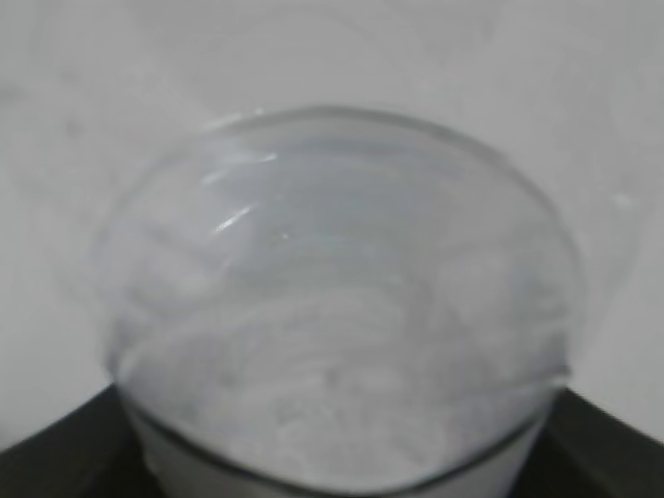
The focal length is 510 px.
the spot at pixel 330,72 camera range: 11.6 inches
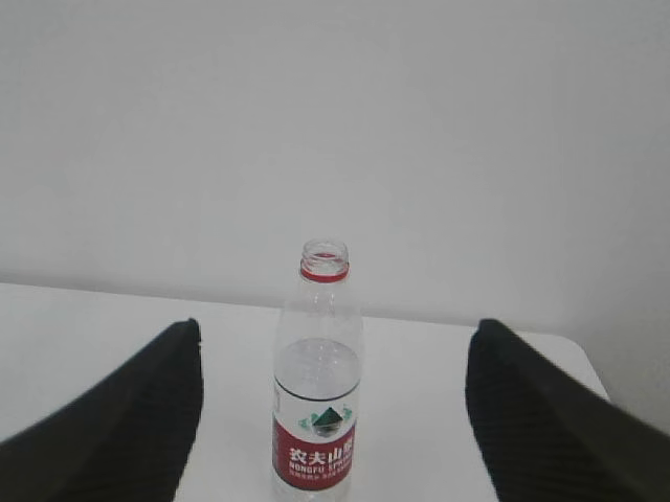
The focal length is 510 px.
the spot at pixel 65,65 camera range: 20.8 inches
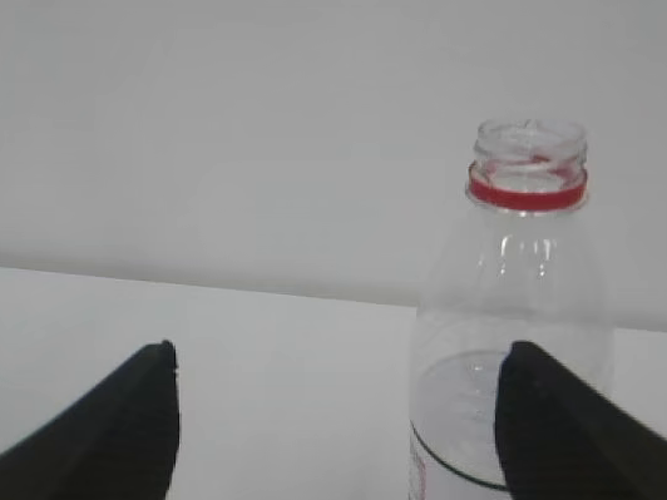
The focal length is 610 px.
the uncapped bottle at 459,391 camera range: 7.4 inches
